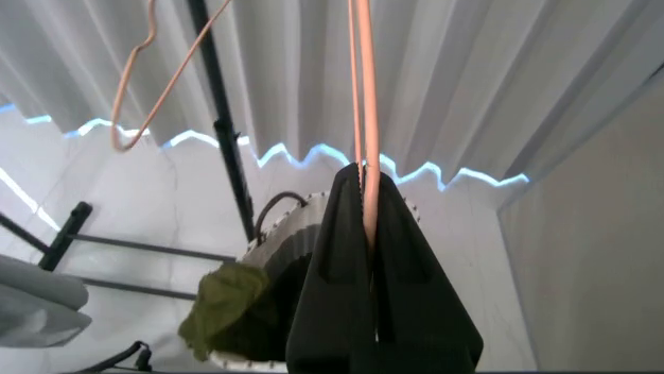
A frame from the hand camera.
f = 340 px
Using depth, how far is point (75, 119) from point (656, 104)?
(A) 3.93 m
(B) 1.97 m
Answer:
B
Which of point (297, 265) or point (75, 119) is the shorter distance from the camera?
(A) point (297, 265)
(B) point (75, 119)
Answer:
A
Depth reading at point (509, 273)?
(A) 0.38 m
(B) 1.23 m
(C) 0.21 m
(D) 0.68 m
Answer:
B
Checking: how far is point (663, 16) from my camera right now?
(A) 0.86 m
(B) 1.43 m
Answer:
A
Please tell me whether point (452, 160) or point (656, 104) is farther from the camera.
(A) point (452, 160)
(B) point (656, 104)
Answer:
A
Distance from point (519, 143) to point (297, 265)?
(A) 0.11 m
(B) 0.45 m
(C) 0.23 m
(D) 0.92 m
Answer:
D
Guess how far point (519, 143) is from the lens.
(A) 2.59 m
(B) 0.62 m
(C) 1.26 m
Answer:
C
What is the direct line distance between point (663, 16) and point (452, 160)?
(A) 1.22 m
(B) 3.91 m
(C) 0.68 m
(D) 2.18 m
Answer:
C
